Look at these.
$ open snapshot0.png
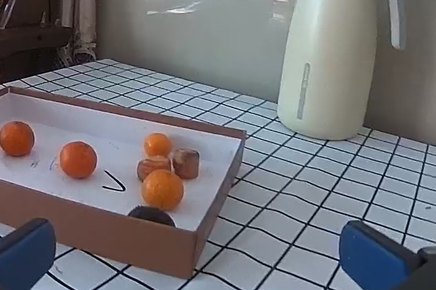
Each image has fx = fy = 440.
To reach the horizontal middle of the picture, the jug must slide left.
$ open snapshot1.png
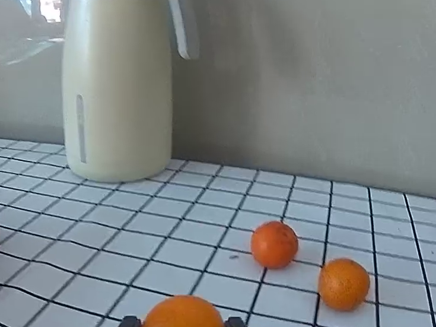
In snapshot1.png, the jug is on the left.
